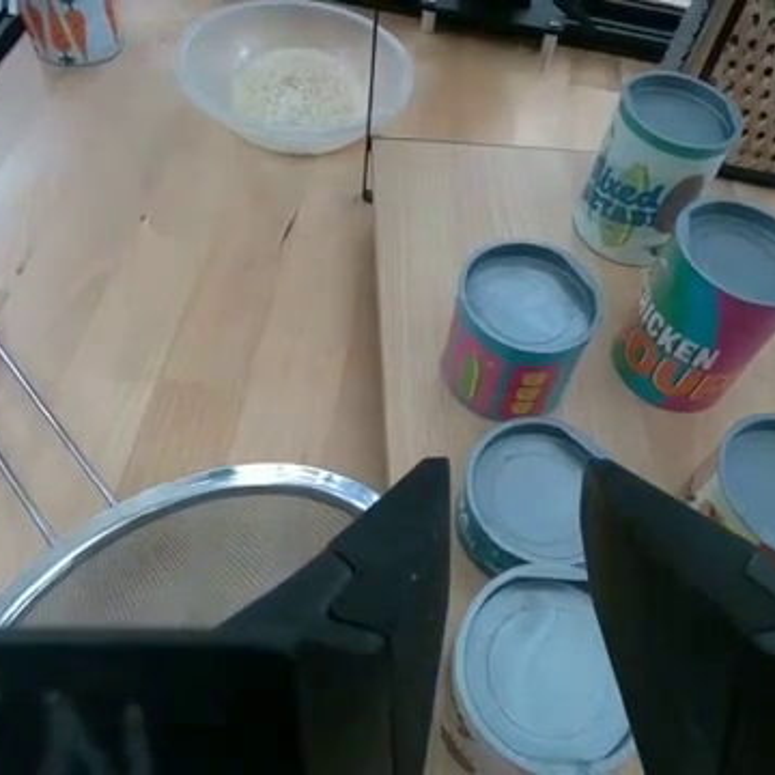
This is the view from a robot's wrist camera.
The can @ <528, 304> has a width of 0.06 m.
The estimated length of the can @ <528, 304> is 0.08 m.
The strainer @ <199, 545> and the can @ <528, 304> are 0.18 m apart.
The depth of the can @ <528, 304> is 0.32 m.
